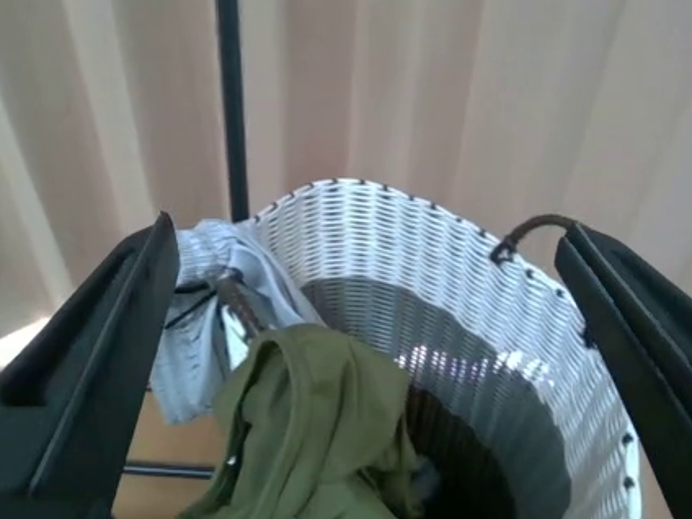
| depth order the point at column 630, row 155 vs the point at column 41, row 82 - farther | point at column 630, row 155 |
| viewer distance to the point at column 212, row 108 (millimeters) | 729 |
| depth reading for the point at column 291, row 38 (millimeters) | 682 |
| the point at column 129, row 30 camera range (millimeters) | 662 |
